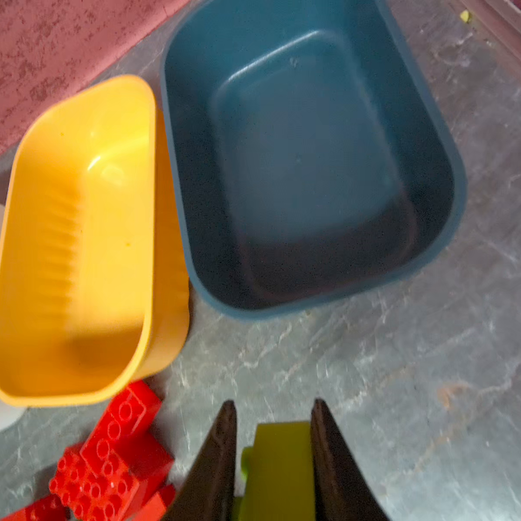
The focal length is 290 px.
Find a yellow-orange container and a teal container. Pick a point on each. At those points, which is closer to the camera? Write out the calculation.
Yellow-orange container: at (90, 319), depth ≈ 28.5 cm
Teal container: at (318, 170), depth ≈ 23.8 cm
Comparison: 23.8 < 28.5
Closer to the camera: teal container
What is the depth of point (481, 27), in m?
0.247
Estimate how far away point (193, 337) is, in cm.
24.8
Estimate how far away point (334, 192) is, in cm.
23.0
